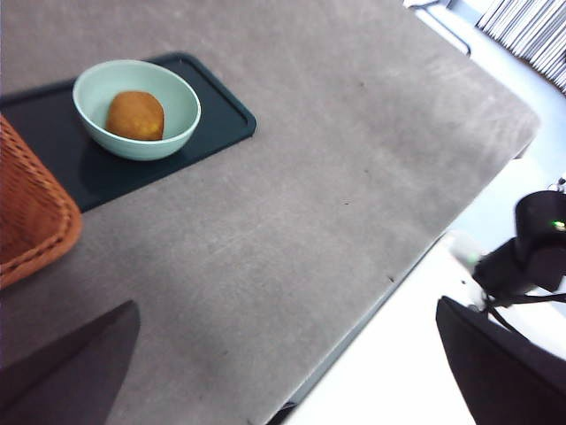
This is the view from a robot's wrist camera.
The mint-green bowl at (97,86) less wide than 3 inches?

No.

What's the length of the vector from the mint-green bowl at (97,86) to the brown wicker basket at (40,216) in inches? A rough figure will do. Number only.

7

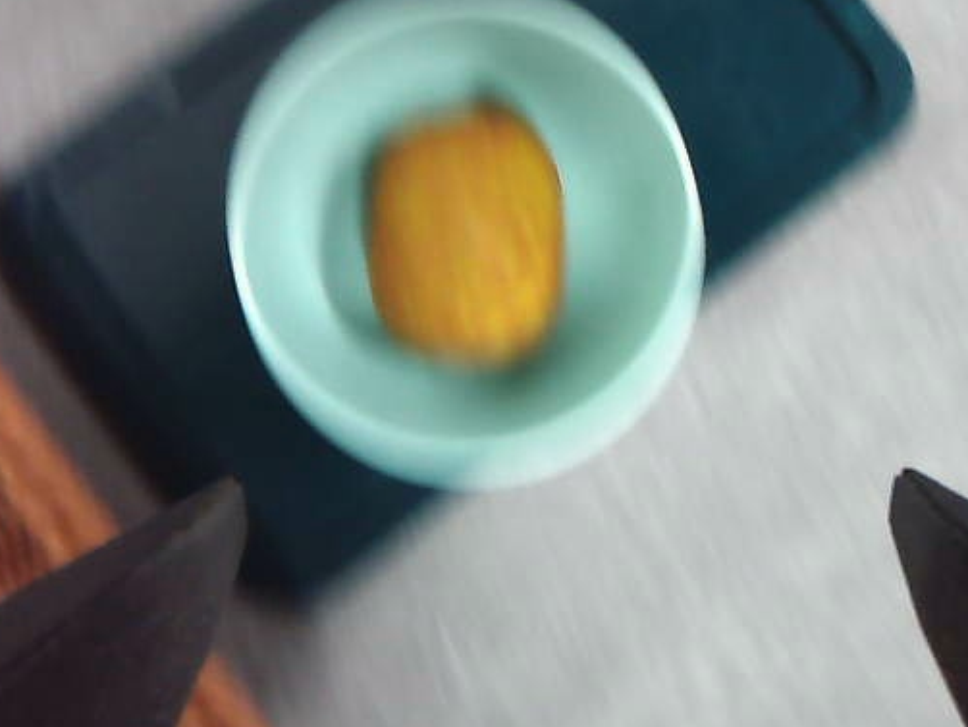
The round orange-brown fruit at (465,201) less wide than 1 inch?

No.

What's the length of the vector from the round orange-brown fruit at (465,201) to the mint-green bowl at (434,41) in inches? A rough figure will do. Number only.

2

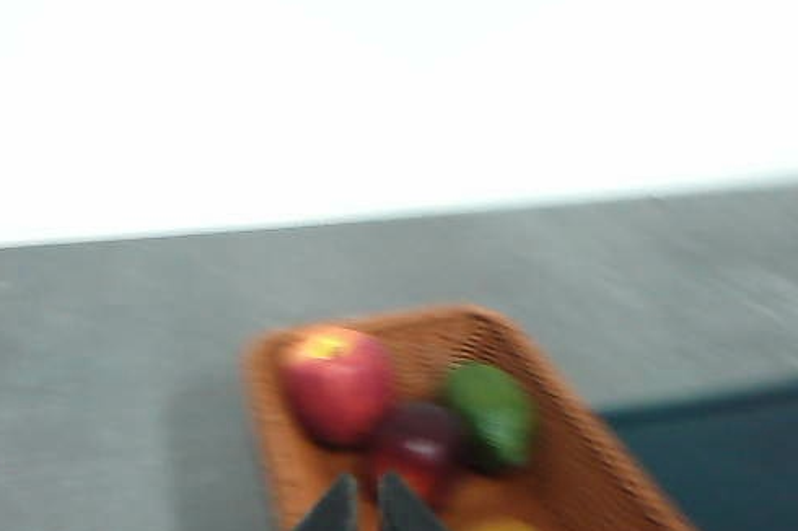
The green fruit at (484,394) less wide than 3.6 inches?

Yes.

